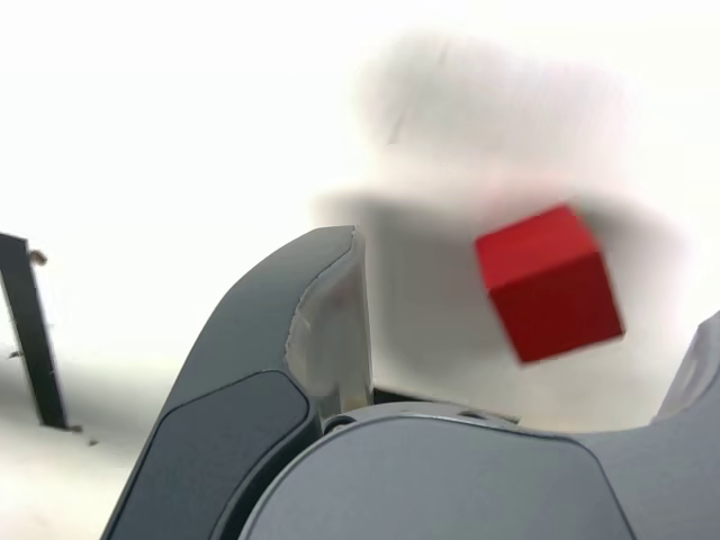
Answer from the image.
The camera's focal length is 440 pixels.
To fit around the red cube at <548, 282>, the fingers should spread 3.8 cm.
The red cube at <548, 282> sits 14.8 cm from the camera.
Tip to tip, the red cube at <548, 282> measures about 5.3 cm.
